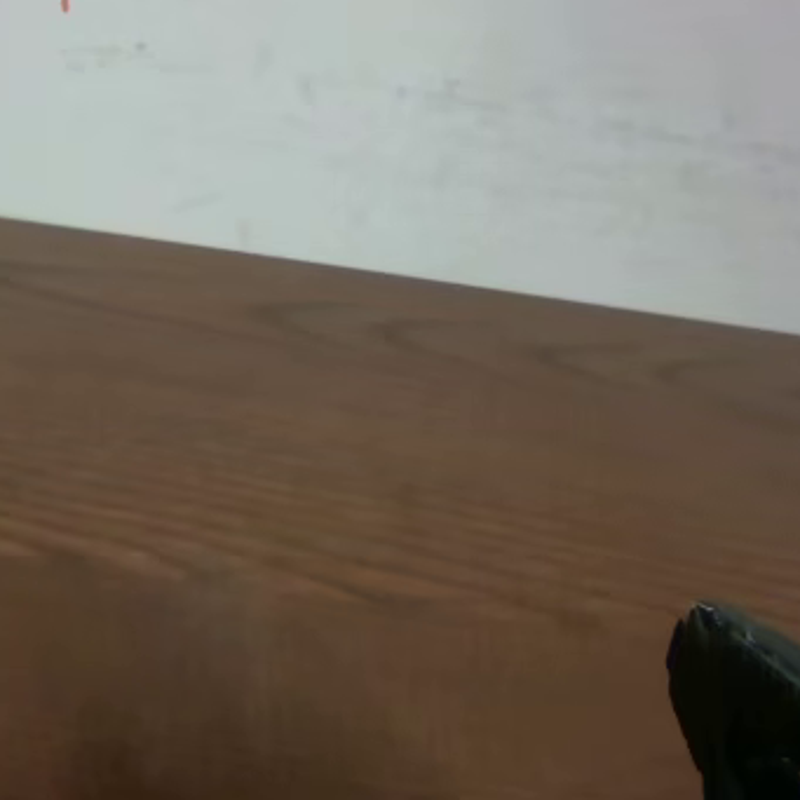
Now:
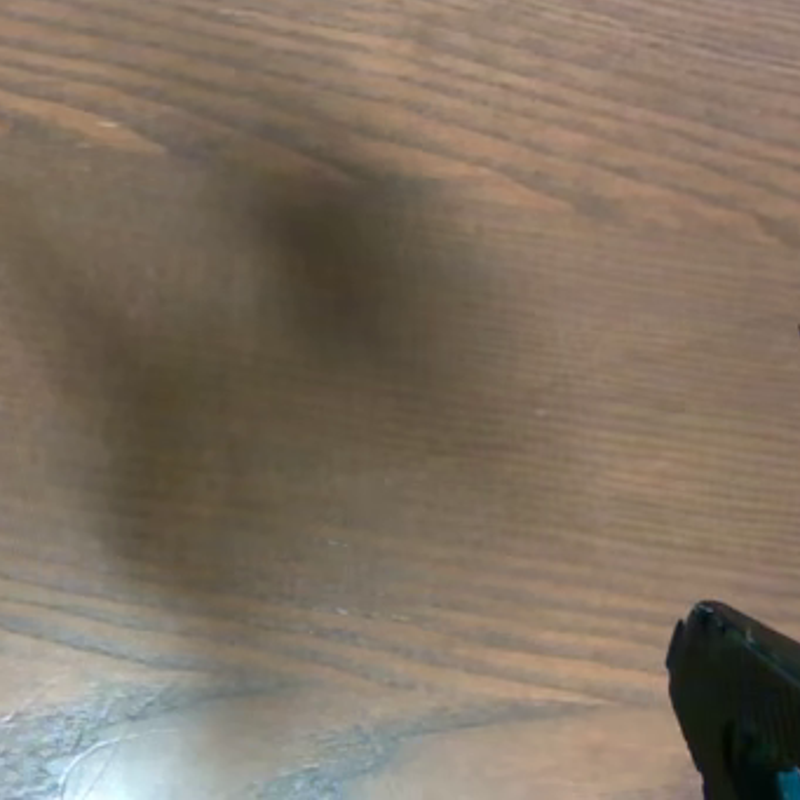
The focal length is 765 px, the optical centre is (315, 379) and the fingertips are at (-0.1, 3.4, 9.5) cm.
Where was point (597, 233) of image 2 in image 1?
[586, 641]
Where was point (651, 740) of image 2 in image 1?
out of view
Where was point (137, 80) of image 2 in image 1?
[165, 524]
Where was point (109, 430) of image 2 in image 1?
out of view
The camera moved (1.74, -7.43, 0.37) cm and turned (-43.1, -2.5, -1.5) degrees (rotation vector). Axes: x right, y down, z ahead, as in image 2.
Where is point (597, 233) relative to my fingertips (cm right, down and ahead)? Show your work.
In image 1: (586, 641)
Lens distortion: small
Without the rotation = (586, 641) rotated by (43.1, 2.5, 1.5) degrees = (636, 43)
Parallax in y = 43 − 233 = -190 px
Pixels from centre = 43 − 379 = -336 px
Depth = (focal length × move down − pixels from centre × move ahead) / parallax = (765 × (-7.43) − (-336) × 0.37) / (-190) = (-5683.95 − (-124.32)) / (-190) = -5559.63 / (-190) = 29.3 cm
Right of the camera = (x − centre x) × depth / focal length = (597 − 315) × 29.3 / 765 = 10.8 cm
Down from the camera = (y − centre y) × depth / focal length = (233 − 379) × 29.3 / 765 = -5.6 cm
Offset = (right, down, depth) − fingertips = (10.8, -5.6, 29.3) − (-0.1, 3.4, 9.5) = (10.9, -9.0, 19.8) cm
Would the fingertips close on that exact spot? no
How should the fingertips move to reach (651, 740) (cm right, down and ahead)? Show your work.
In image 1: out of view, so can't triangulate
Depth ≈ 25.2 cm
Right of the camera ≈ 11.2 cm
Down from the camera ≈ 12.0 cm
Offset = (right, down, depth) − fingertips = (11.2, 12.0, 25.2) − (-0.1, 3.4, 9.5) = (11.3, 8.6, 15.7) cm
Would the fingertips close on that exact spot? no
